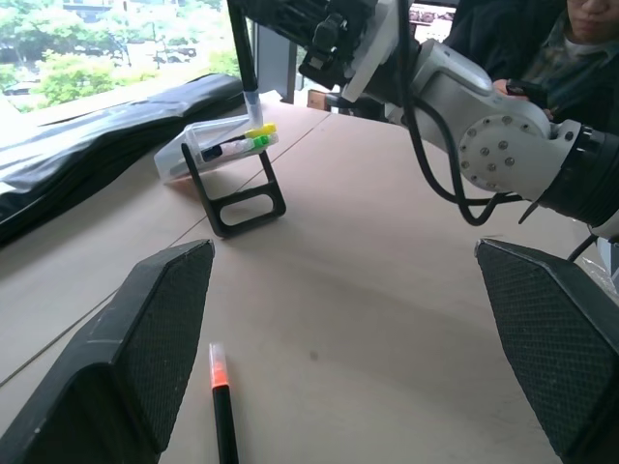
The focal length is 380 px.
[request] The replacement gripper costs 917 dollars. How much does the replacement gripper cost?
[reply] The replacement gripper costs 917 dollars.
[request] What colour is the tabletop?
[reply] Beige
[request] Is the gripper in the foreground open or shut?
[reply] Open
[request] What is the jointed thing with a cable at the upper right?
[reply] It is a robot arm.
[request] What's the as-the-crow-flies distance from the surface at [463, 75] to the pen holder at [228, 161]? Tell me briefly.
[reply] Looks like 20.9 cm.
